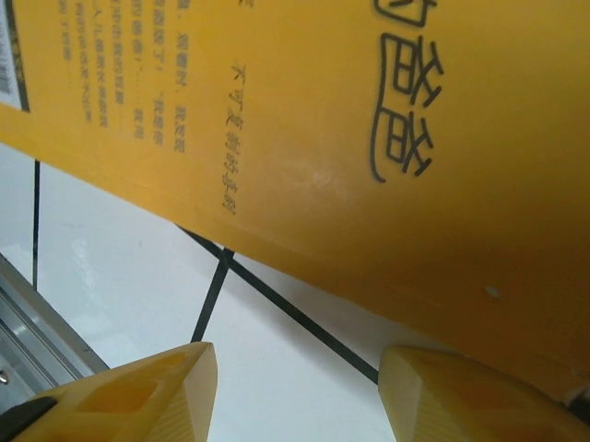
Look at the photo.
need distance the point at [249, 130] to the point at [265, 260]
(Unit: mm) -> 33 millimeters.
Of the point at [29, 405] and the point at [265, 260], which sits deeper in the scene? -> The point at [265, 260].
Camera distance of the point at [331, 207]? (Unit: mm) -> 81 millimeters.
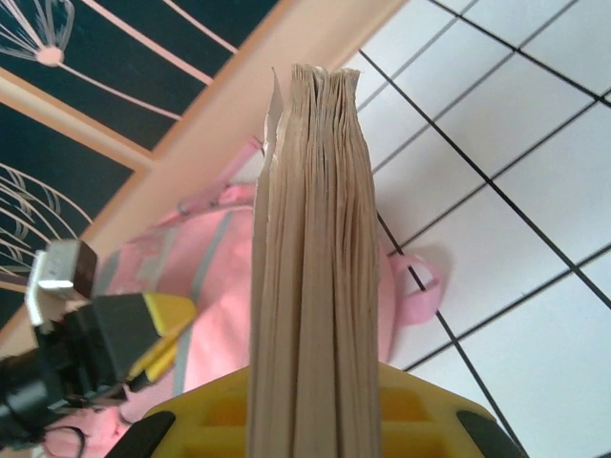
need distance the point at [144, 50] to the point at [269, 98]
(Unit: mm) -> 178 millimeters.
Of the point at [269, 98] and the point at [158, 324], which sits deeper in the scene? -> The point at [269, 98].
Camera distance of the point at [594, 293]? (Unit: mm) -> 252 millimeters.
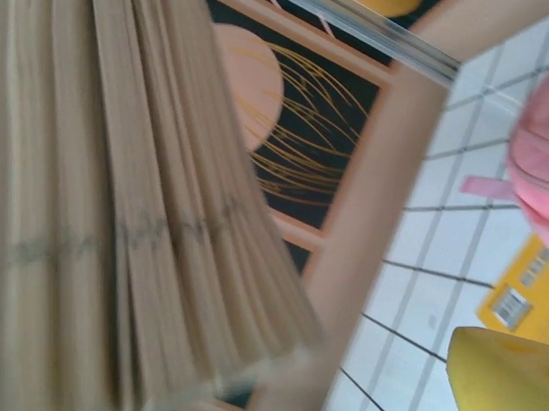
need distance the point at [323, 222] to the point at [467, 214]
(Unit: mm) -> 265 millimeters.
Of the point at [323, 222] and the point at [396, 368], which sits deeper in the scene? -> The point at [323, 222].
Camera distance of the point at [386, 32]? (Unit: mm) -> 763 millimeters.
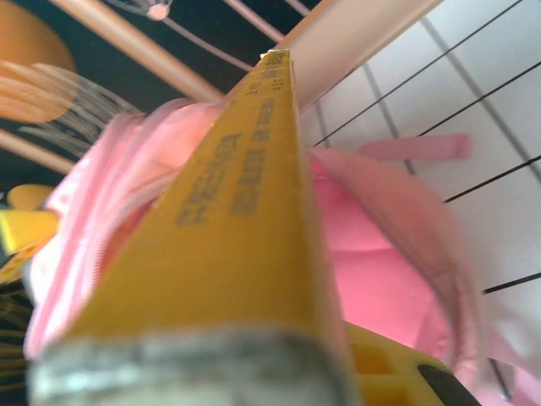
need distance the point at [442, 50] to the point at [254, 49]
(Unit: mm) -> 282 millimeters.
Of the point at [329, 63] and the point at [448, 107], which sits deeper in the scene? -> The point at [329, 63].
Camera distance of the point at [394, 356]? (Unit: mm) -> 65 millimeters.
